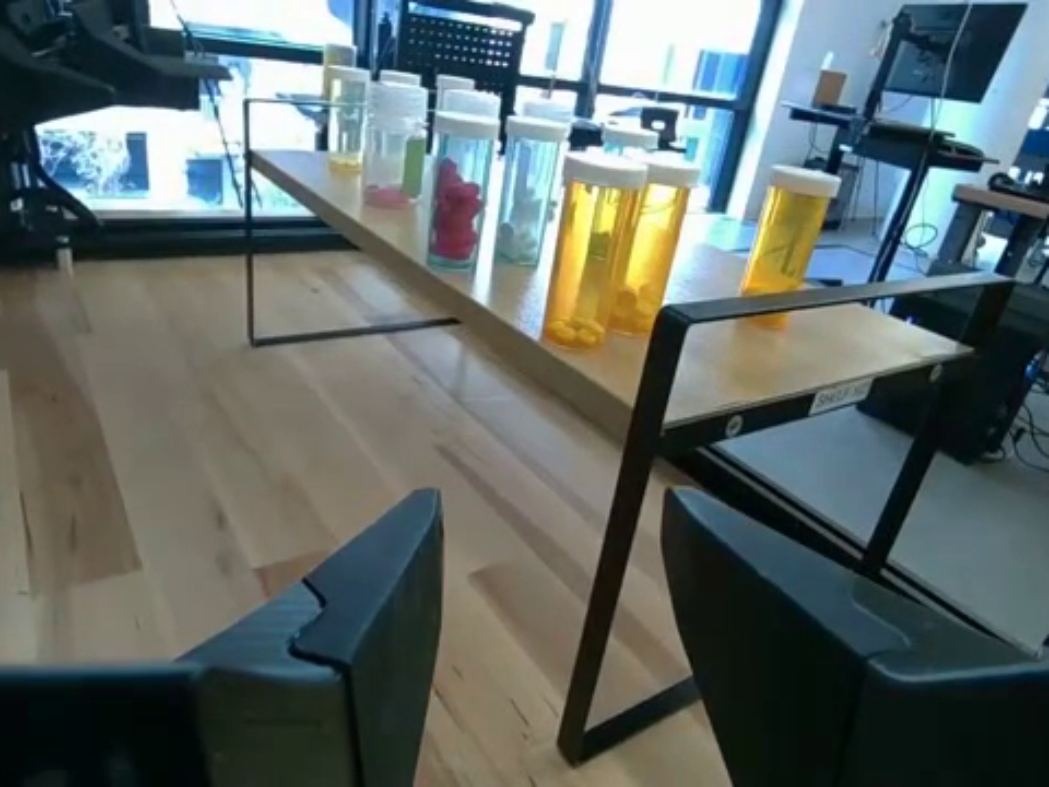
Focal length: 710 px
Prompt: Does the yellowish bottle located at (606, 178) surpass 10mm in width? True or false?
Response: true

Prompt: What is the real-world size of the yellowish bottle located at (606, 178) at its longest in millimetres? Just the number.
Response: 63

